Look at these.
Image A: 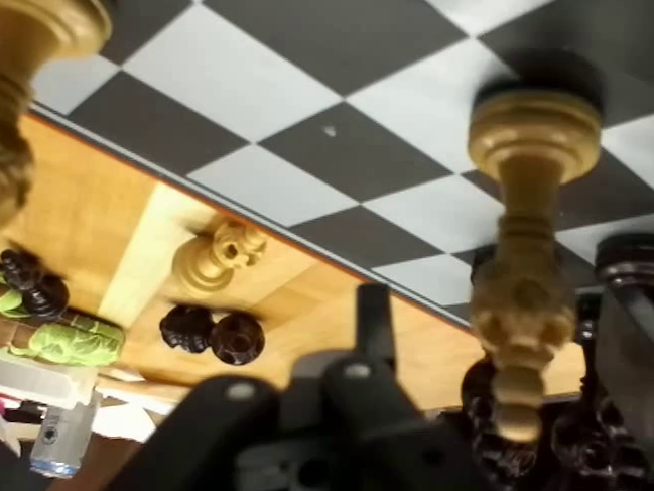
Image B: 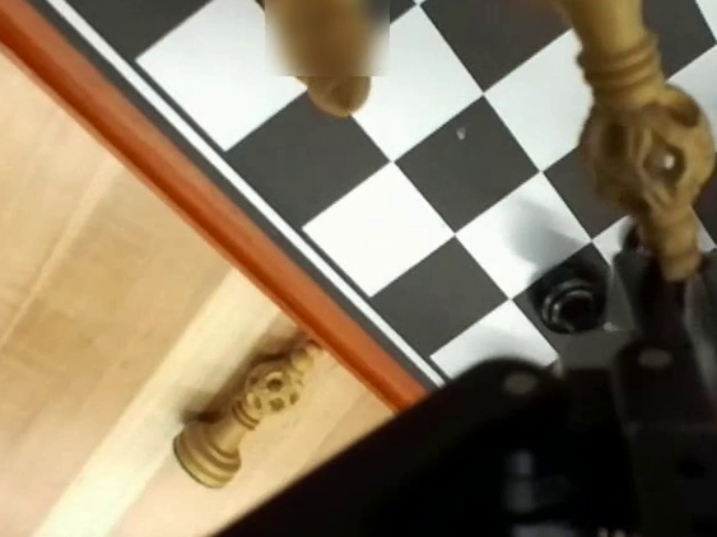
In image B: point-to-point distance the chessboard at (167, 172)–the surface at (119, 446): 133 mm
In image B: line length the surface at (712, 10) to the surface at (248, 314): 208 mm
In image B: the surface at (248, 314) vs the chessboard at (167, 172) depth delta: 51 mm
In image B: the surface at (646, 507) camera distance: 88 mm
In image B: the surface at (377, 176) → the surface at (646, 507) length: 247 mm
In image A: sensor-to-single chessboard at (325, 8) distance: 144 mm
